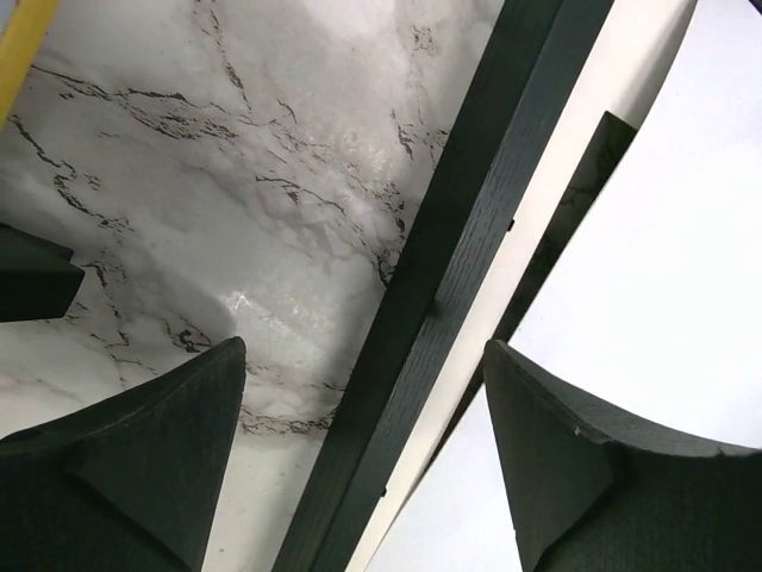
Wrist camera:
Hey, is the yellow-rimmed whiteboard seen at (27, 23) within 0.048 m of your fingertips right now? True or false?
False.

